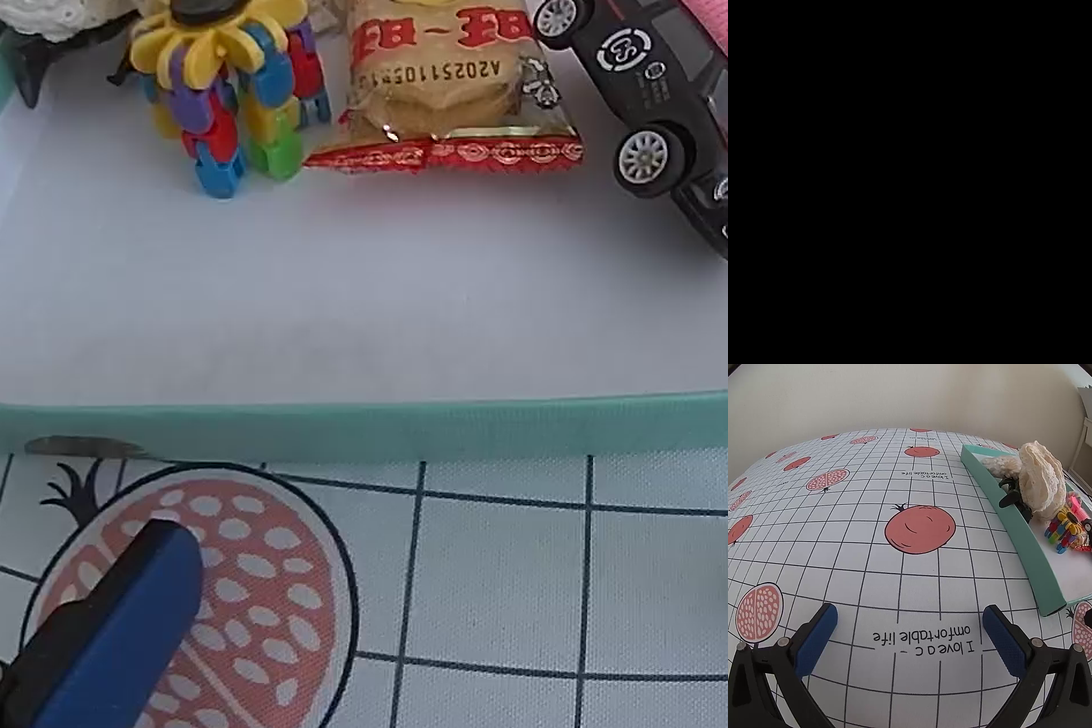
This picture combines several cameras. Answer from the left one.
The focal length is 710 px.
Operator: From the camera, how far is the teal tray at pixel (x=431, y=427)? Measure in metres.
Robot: 0.103 m
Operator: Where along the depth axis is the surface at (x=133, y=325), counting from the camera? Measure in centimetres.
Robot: 14.4 cm
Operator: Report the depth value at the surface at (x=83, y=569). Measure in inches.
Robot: 4.9 in
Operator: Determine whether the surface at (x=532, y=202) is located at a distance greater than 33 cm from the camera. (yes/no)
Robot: no
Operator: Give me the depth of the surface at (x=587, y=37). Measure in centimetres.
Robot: 12.4 cm
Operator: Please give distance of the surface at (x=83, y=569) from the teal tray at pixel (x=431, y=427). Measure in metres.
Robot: 0.073 m
